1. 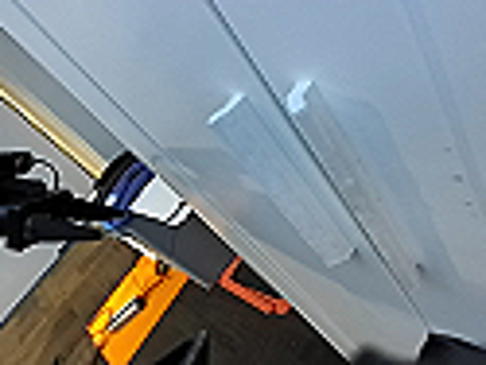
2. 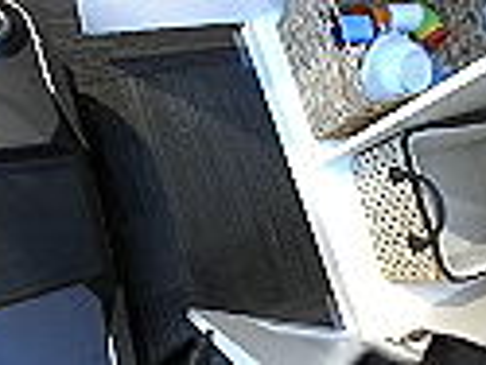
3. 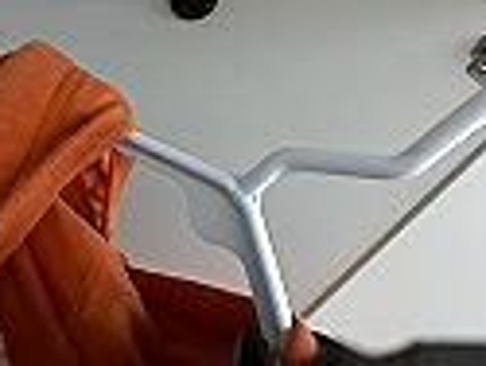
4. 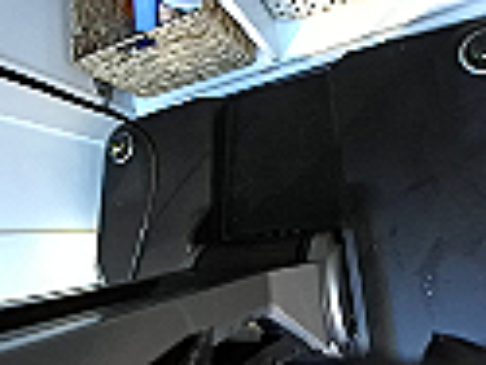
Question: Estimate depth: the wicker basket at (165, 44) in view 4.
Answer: I'd say 63.2 centimeters.

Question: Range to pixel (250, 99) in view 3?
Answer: Roughly 31.1 centimeters.

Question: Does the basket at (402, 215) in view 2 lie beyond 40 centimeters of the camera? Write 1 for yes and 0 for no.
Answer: 1

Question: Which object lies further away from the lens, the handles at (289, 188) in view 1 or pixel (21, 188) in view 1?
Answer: Probably pixel (21, 188) in view 1.

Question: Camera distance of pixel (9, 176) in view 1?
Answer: Roughly 42.8 centimeters from the viewpoint.

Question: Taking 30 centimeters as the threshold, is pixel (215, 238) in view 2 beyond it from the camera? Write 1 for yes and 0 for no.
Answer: 1

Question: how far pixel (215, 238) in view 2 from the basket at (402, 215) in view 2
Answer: They're about 39.1 centimeters apart.

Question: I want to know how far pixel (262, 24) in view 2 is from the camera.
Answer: The depth is 79.7 centimeters.

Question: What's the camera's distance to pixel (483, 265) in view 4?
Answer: 32.7 centimeters.

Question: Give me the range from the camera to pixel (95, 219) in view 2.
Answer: Depth: 51.3 centimeters.

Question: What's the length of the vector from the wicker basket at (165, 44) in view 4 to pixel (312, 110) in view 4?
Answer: Just about 31.3 centimeters.

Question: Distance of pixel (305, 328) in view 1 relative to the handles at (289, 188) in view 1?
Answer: About 115.6 centimeters.

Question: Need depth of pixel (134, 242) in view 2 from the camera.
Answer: I'd say 72.4 centimeters.

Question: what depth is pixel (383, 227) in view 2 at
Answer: It's 68.0 centimeters away.

